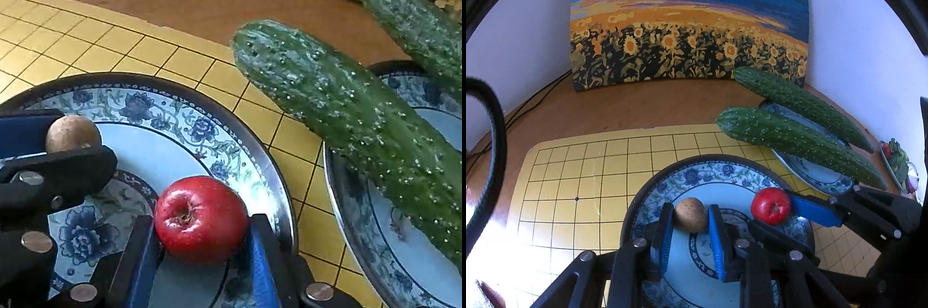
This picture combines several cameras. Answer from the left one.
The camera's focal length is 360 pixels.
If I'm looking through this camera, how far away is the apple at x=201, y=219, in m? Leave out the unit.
0.107
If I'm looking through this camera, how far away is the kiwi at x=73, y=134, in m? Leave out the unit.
0.133
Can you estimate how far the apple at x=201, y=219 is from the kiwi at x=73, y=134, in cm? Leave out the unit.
6.2
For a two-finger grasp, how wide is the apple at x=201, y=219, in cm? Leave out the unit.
3.1
